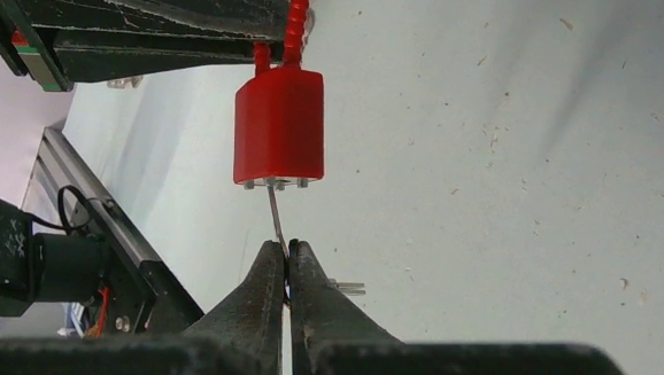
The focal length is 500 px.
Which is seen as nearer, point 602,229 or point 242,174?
point 242,174

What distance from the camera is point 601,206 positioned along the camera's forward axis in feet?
0.638

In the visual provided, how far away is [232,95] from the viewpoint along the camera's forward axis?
1.210 feet

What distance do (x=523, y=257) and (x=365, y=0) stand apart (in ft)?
0.563

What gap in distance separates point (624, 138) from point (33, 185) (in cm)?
69.7

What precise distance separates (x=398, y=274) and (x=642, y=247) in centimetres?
10.3

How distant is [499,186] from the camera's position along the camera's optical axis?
22.2 centimetres

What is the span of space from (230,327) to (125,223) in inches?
16.19

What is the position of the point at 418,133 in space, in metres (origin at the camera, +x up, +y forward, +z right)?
(0.027, 0.254, 0.043)

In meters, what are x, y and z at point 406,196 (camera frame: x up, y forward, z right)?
(-0.005, 0.253, 0.036)

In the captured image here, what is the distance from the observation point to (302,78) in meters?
0.137

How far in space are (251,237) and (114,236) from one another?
7.31 inches

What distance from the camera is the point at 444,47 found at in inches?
9.94

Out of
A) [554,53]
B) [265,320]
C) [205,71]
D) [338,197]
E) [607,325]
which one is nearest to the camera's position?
[265,320]

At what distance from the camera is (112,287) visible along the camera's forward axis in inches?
16.75

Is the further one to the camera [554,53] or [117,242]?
[117,242]

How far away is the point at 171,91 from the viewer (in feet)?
1.418

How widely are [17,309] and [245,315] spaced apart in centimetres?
38.9

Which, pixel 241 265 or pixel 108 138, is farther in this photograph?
pixel 108 138

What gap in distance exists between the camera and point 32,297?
0.386 m

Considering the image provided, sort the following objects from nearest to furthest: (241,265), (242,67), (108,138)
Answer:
(241,265), (242,67), (108,138)

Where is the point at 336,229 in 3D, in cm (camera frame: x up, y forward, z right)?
(-2.4, 28.0, 0.1)

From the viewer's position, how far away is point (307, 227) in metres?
0.295
